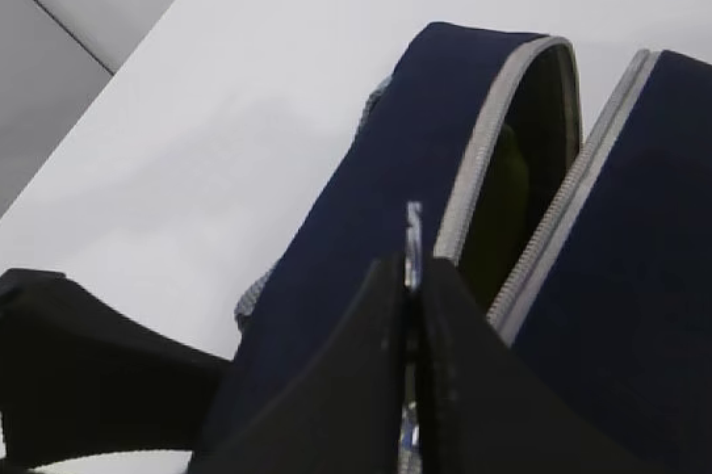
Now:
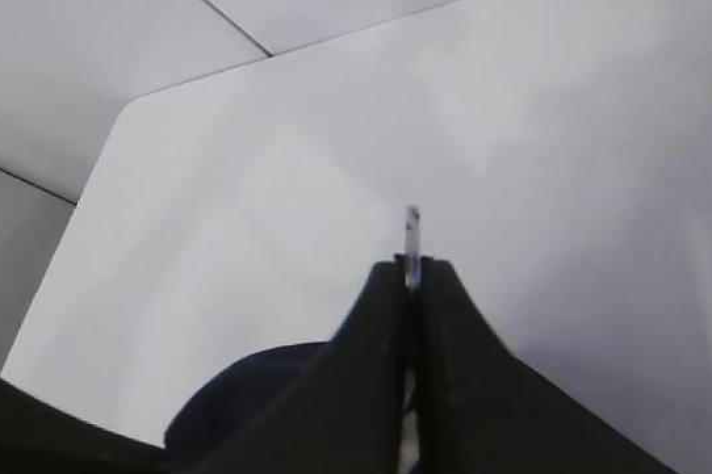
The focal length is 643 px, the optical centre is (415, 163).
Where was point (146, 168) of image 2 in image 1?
[210, 37]
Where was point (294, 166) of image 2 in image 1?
[361, 67]
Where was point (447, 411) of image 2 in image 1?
on the gripper
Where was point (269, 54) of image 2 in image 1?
out of view
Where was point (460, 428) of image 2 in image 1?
on the gripper
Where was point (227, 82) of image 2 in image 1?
out of view
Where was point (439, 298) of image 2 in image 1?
on the gripper
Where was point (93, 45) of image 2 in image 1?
out of view
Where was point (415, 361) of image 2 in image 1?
on the gripper
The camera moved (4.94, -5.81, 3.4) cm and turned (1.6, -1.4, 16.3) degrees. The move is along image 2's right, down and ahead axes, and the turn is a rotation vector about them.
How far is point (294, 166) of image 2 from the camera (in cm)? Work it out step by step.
Same point in image 1: (361, 67)
Lens distortion: small
Corrected for the turn = (361, 67) rotated by (-1.6, 1.4, -16.3) degrees = (355, 102)
Disparity in y = 102 - 166 = -64 px
Pixels from centre = 102 - 163 = -61 px
Depth = (focal length * move down - pixels from centre * move ahead) / disparity = (643 * (-5.81) - (-61) * 3.4) / (-64) = (-3735.83 - (-207.4)) / (-64) = -3528.43 / (-64) = 55.1 cm
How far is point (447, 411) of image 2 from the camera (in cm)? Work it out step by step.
Same point in image 1: it moves with the camera, so can't triangulate
Estimated depth ~ 7.2 cm
